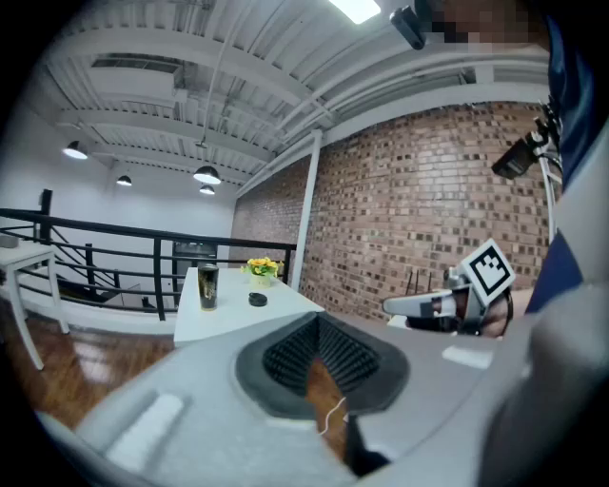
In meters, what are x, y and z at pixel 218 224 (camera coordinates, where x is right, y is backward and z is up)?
(-3.461, -5.010, 0.640)

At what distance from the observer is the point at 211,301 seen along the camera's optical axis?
463 mm

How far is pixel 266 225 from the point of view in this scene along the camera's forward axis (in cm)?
271.3

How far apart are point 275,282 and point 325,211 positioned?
3.174 ft

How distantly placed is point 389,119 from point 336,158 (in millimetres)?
689

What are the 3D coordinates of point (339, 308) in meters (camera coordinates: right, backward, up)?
(0.301, -1.273, -0.643)

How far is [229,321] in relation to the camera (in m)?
0.432

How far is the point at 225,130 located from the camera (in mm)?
2091

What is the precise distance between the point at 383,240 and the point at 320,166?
120.0 cm

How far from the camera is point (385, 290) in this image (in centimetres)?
97.3

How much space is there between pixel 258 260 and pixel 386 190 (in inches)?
42.44

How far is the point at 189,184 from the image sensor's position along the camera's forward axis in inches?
161.06

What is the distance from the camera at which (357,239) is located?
1.210 metres

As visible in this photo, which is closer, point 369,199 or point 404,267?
point 404,267

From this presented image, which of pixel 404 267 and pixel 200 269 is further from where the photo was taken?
pixel 404 267

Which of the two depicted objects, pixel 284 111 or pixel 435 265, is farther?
pixel 284 111

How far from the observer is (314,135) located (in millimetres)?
1555

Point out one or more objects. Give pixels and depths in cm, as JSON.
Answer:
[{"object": "cup", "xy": [207, 286], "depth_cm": 44.7}]
